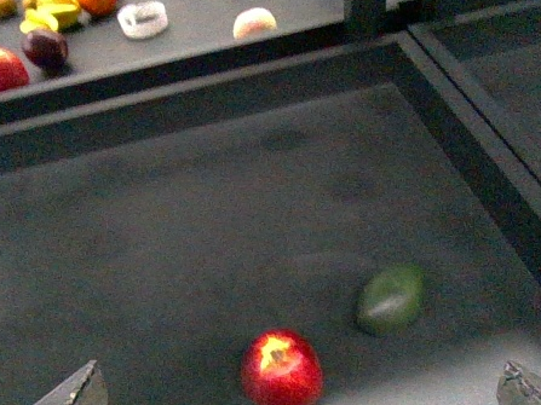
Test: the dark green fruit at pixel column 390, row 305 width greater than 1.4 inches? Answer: yes
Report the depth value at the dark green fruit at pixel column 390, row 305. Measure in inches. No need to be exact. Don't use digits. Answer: eighteen inches
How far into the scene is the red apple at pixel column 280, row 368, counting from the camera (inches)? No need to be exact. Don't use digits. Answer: sixteen inches
